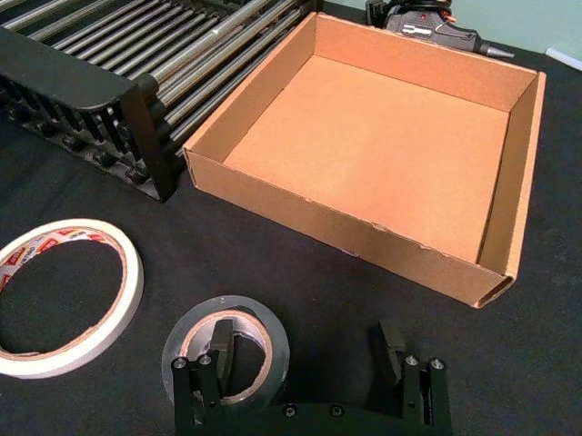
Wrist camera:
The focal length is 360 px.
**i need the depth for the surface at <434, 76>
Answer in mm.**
About 316 mm.

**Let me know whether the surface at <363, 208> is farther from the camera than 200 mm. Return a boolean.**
true

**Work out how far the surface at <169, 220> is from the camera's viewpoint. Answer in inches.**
9.5 in.

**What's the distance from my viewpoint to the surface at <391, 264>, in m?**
Somewhere near 0.214 m.

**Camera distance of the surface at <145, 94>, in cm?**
Maybe 19.5 cm.

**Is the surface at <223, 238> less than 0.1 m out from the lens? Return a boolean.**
false

